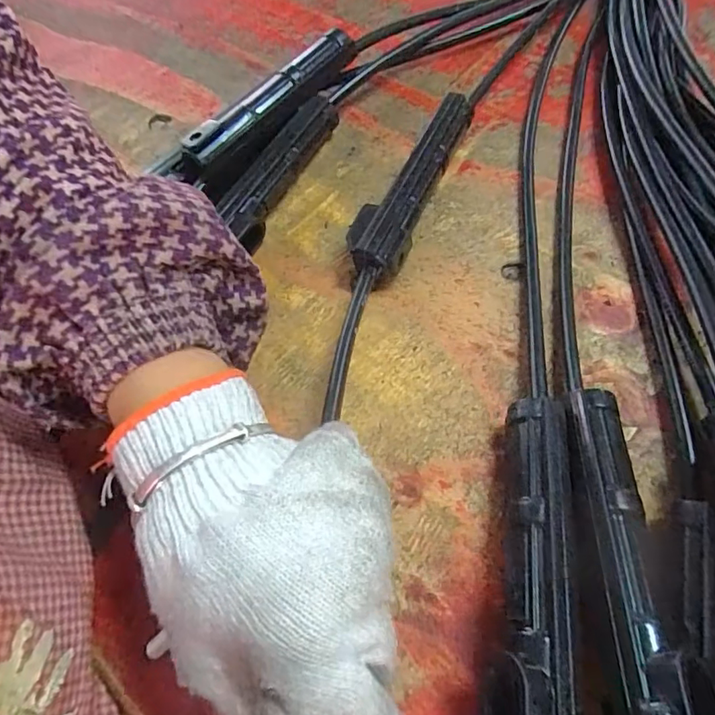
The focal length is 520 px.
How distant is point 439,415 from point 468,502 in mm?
49

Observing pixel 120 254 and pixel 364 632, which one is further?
pixel 120 254

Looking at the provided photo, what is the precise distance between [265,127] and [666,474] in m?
0.326

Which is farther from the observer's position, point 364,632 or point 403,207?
point 403,207

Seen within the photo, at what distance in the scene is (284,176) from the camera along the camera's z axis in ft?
1.184

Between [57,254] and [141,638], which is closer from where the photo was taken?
[57,254]

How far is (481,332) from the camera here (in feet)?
1.005

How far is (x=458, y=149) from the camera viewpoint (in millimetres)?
367

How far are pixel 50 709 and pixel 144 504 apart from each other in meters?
0.091

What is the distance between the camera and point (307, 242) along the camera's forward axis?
354 mm

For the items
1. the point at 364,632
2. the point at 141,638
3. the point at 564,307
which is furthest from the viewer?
the point at 564,307

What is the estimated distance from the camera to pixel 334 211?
1.191 ft

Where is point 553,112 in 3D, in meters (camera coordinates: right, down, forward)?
(0.154, -0.192, 0.379)

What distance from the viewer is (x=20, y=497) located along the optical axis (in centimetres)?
22.6

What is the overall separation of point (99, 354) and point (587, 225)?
29.6 centimetres

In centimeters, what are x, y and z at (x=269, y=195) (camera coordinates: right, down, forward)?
(-5.9, -11.2, 35.4)

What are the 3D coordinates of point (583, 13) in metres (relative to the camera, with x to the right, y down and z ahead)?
(0.202, -0.306, 0.424)

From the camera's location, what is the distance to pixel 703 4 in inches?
16.24

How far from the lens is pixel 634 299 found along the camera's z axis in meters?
0.302

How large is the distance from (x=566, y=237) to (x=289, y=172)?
0.198 metres

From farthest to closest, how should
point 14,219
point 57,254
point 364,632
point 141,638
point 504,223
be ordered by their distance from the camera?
1. point 504,223
2. point 141,638
3. point 14,219
4. point 57,254
5. point 364,632

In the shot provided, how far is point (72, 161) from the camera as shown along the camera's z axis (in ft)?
0.729

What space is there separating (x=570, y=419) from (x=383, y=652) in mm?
140
